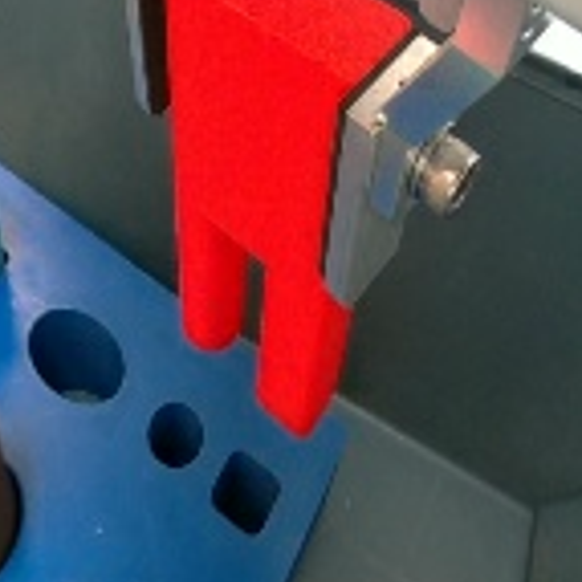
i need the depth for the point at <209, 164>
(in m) Maybe 0.150m.
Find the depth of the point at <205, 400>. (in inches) Depth: 10.4in.
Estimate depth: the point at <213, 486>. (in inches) It's 9.7in away.
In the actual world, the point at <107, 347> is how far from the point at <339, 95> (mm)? Roughly 191mm.
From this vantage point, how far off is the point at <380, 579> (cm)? Close to 29.3cm.
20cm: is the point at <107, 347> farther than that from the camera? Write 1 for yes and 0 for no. 1
